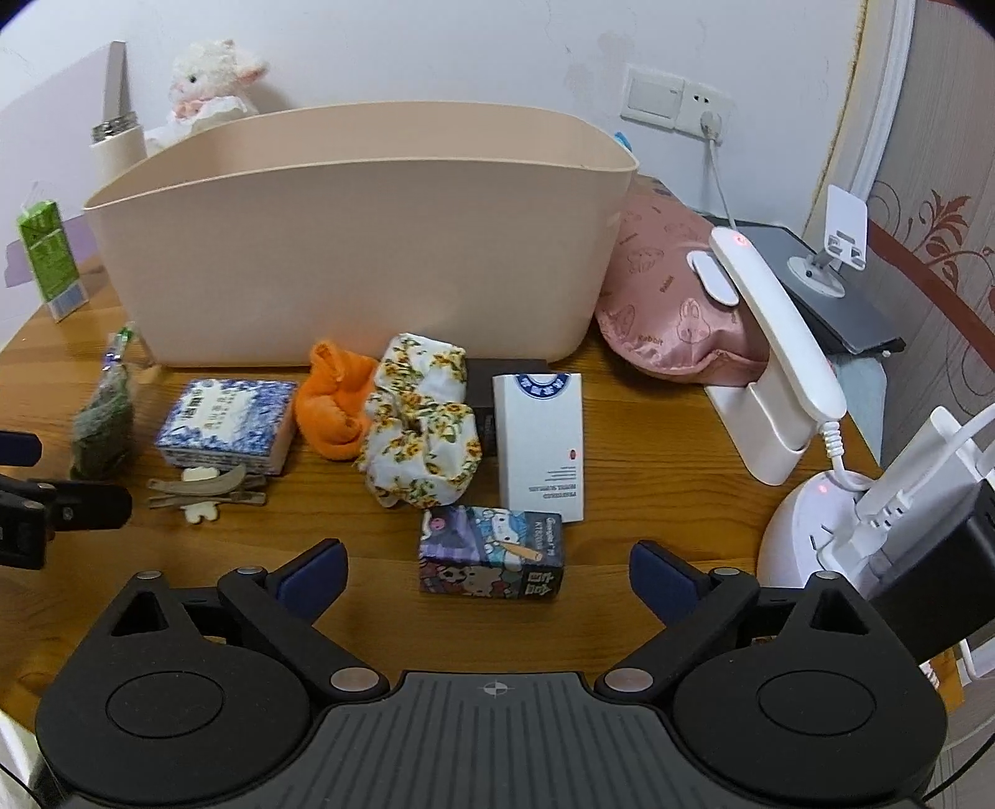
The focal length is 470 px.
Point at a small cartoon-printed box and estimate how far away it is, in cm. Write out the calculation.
Pixel: (471, 549)
Edge pixels: (420, 546), (563, 559)
Size in pixels = √((563 - 420)² + (559 - 546)²) = 144 px
True size ≈ 4.9 cm
Depth = focal length · true size / size in pixels = 470 · 4.9 / 144 = 16.0 cm
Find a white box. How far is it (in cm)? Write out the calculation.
Pixel: (536, 408)
Edge pixels: (498, 449), (583, 446)
Size in pixels = √((583 - 498)² + (449 - 446)²) = 85 px
True size ≈ 3.4 cm
Depth = focal length · true size / size in pixels = 470 · 3.4 / 85 = 18.8 cm
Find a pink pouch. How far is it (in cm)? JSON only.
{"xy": [658, 318], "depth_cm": 22.8}
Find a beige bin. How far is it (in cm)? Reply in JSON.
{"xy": [354, 226], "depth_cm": 17.1}
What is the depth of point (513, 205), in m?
0.172
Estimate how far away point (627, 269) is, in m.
0.254
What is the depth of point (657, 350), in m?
0.224
